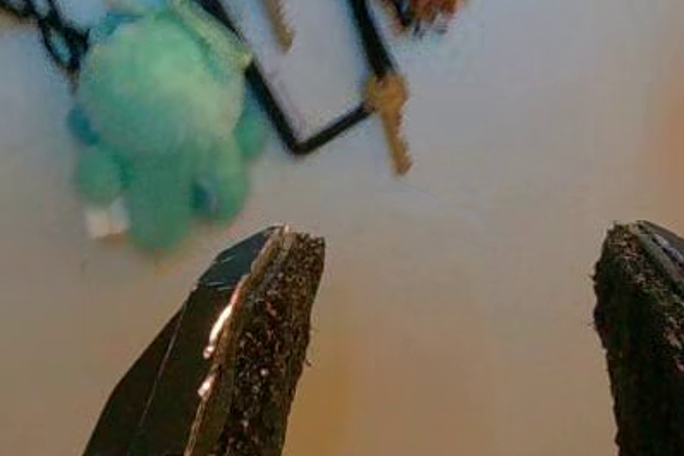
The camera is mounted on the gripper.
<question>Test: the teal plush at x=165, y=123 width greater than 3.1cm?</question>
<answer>yep</answer>
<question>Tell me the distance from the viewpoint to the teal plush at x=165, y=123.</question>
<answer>29.8cm</answer>
